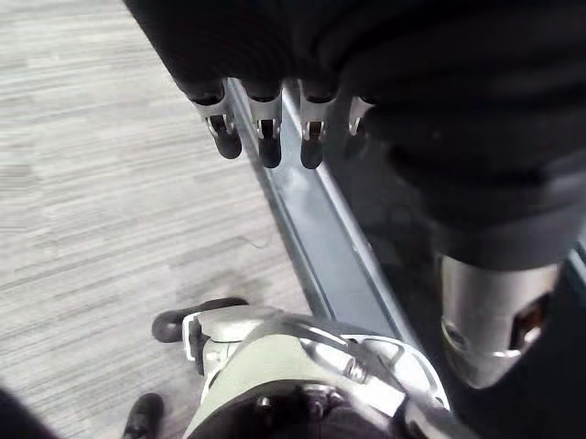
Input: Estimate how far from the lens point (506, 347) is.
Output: 0.085 meters
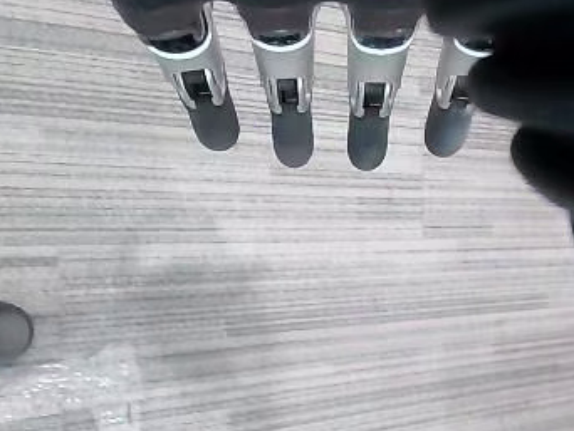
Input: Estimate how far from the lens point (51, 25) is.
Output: 0.613 meters
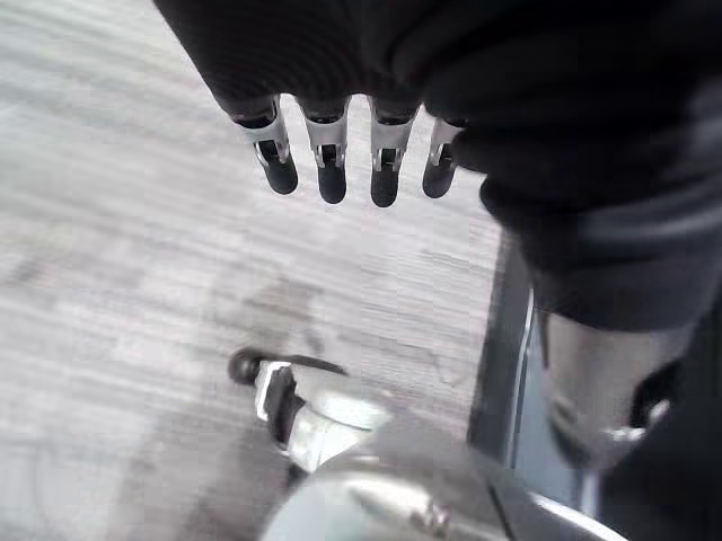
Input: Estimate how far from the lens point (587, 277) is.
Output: 0.075 meters
